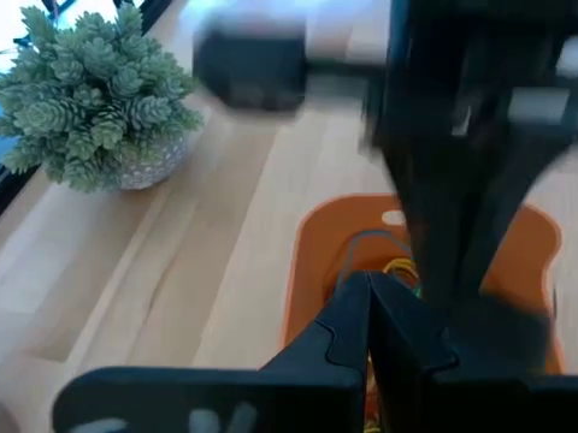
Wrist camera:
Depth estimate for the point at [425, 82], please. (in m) I'd say 0.117 m.
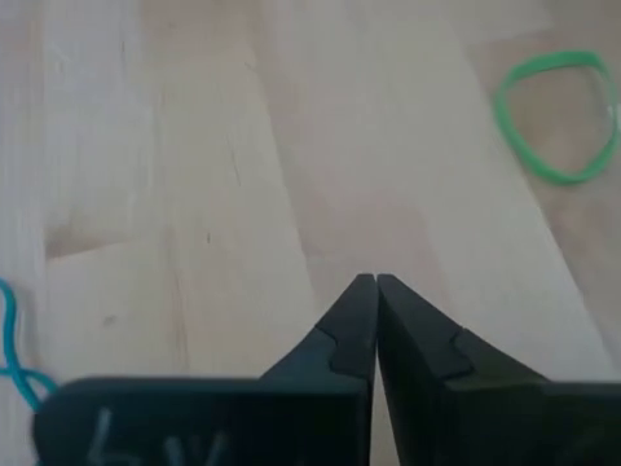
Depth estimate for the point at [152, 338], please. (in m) I'd say 0.149 m.
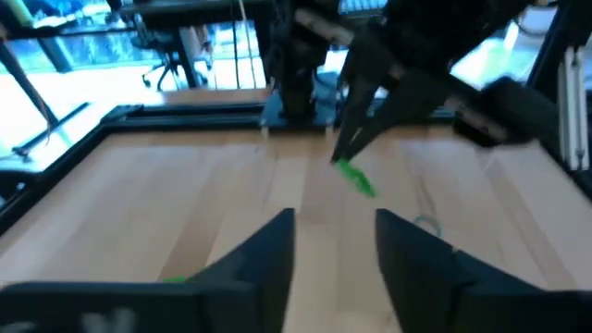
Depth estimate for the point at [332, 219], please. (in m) I'd say 0.350 m.
